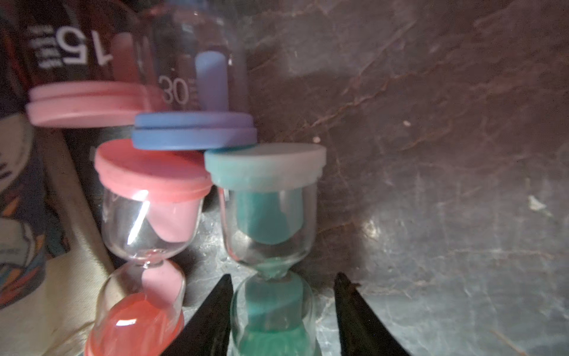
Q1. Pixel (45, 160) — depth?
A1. 10.6 centimetres.

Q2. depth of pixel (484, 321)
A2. 9.7 centimetres.

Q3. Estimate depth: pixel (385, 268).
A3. 10.0 centimetres.

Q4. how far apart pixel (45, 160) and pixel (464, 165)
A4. 20.5 centimetres.

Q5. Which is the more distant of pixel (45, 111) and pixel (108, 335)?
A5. Pixel (108, 335).

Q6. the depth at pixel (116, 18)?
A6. 7.7 centimetres.

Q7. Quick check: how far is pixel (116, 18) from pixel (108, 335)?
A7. 12.9 centimetres.

